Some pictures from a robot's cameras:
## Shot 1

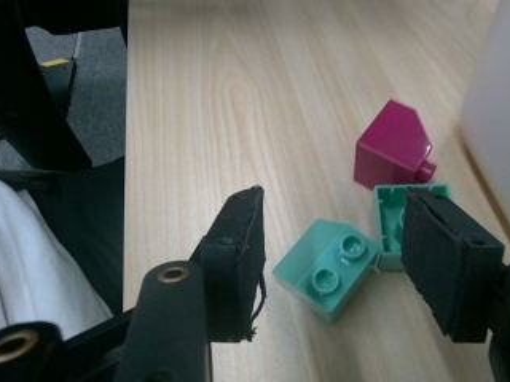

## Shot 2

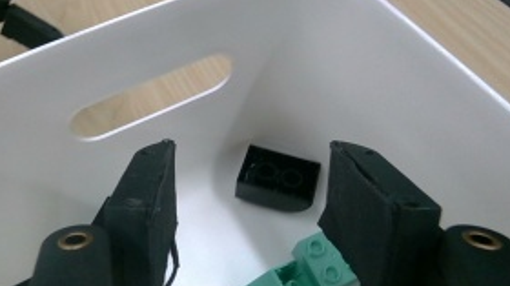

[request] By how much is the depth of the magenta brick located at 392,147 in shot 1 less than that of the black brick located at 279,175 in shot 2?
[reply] 9.6 cm.
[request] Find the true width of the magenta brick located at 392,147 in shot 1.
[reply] About 3.1 cm.
